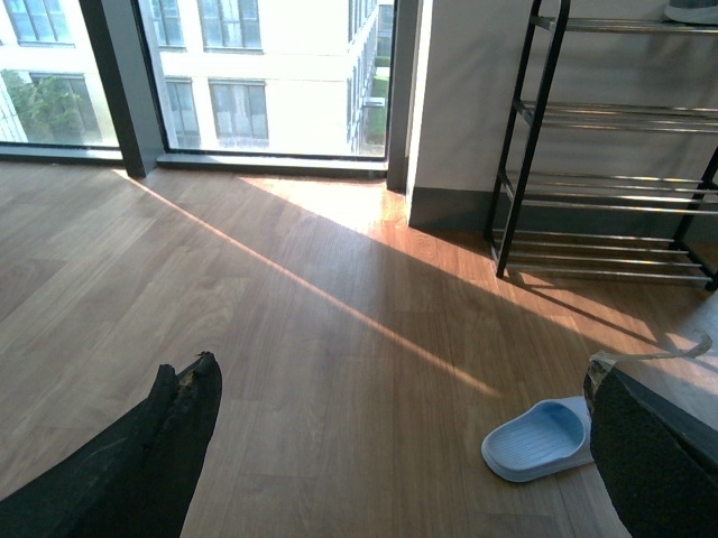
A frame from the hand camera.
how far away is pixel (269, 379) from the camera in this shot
73.9 cm.

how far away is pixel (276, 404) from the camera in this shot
70.1 cm.

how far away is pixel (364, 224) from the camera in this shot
121.3 cm.

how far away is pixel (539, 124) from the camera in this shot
80.0 cm.

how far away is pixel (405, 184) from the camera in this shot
139.8 cm.

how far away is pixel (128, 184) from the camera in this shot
140.3 cm.

